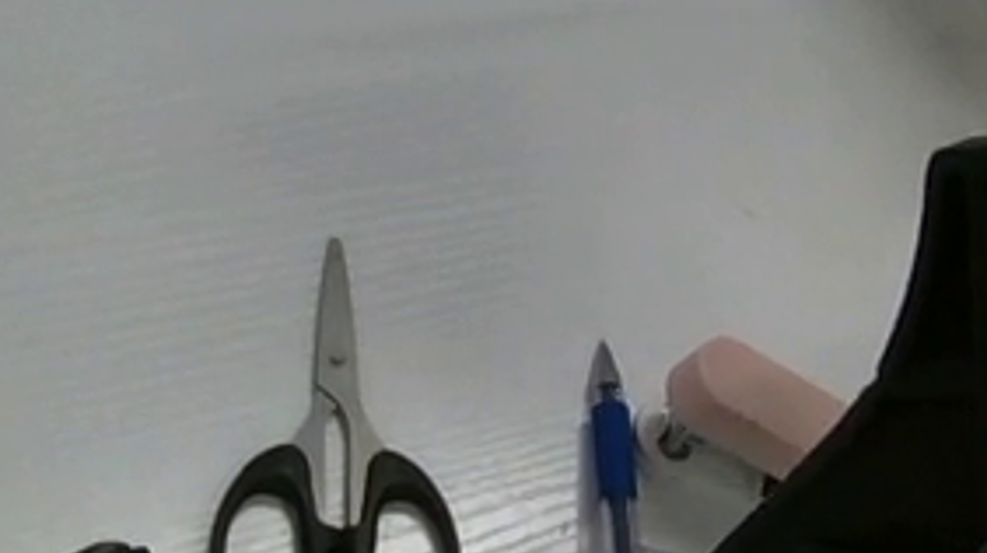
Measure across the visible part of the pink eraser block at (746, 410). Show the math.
Real span ≈ 2.6 cm
Endpoints: (725, 449), (774, 360)
Span in the image = √((774 − 725)² + (449 − 360)²) = 102 px
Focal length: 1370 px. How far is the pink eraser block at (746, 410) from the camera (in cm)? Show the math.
Distance = focal length × real span / span in the image = 1370 × 2.6 / 102 = 34.9 cm
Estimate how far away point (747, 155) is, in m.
0.437
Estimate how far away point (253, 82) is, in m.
0.383
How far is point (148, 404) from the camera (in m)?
0.325
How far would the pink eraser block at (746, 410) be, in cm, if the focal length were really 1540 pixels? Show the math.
Distance = focal length × real span / span in the image = 1540 × 2.6 / 102 = 39.3 cm
